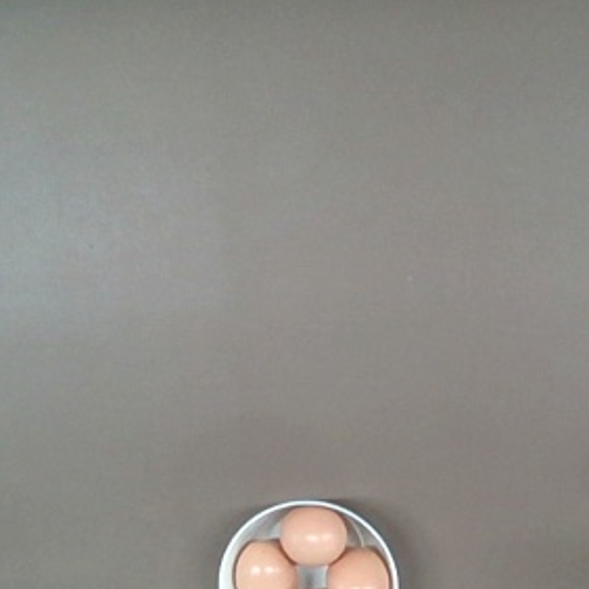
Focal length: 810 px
The orange-brown egg located at (314, 533) measures 4.3 cm across.
